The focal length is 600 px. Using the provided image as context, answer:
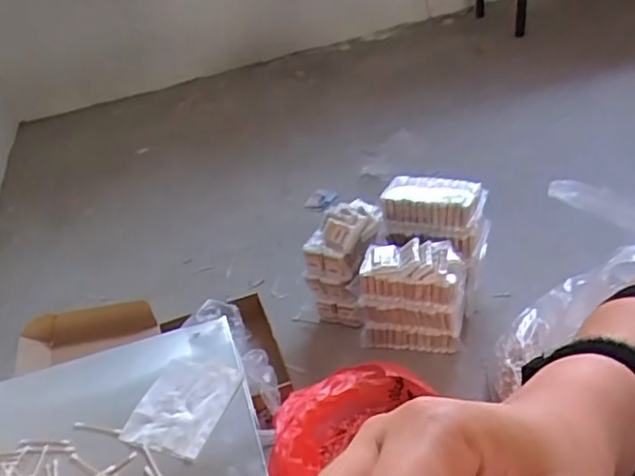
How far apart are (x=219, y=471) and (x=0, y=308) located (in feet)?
4.397

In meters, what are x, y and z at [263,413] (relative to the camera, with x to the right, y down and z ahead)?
(-0.112, 0.364, 1.245)

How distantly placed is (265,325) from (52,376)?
27.61 inches

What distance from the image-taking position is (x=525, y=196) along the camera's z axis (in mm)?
1591

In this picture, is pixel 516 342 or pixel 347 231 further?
pixel 347 231

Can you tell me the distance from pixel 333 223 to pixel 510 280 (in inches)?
17.34

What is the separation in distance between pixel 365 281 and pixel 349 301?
126mm

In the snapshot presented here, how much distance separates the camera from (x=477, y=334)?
1.368m

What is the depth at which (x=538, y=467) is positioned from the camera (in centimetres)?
18.9

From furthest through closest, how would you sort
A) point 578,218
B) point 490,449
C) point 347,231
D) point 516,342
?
point 578,218 > point 347,231 > point 516,342 > point 490,449

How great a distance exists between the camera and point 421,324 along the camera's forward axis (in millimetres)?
1295

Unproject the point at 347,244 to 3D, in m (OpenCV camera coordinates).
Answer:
(0.064, 0.013, 1.318)

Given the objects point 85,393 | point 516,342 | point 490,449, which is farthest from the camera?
point 516,342

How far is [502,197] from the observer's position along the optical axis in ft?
5.226

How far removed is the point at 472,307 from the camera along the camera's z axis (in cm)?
137.2

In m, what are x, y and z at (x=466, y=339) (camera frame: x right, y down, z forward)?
(0.326, 0.224, 1.353)

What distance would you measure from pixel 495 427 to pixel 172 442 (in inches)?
24.83

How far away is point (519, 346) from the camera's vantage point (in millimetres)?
1141

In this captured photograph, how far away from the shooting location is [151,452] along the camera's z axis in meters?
0.723

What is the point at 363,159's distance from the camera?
5.890 ft

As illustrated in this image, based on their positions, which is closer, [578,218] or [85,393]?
[85,393]

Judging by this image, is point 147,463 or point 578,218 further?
point 578,218

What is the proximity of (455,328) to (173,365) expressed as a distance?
662mm
